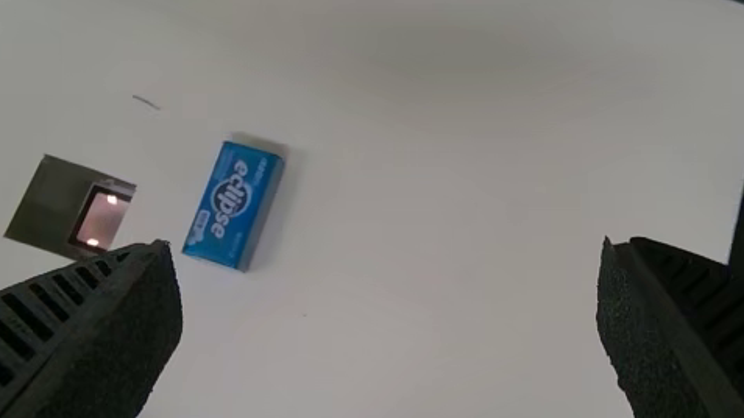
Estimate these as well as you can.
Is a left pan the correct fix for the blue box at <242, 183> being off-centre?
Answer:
Yes.
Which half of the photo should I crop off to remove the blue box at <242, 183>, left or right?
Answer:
Left.
